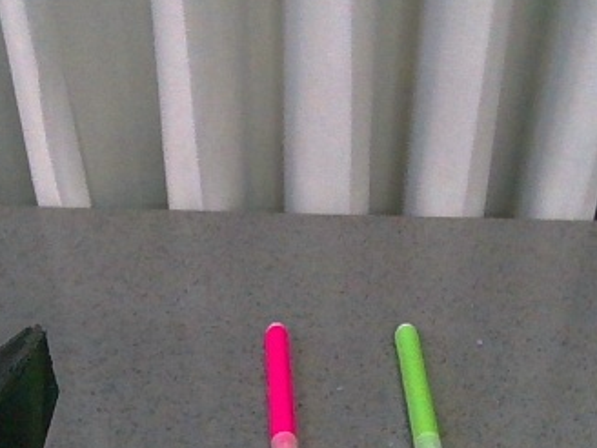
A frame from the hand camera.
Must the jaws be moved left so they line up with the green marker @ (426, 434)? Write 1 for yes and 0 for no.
0
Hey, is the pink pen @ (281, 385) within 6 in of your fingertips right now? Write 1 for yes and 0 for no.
0
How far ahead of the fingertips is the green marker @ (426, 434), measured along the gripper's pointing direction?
214 mm
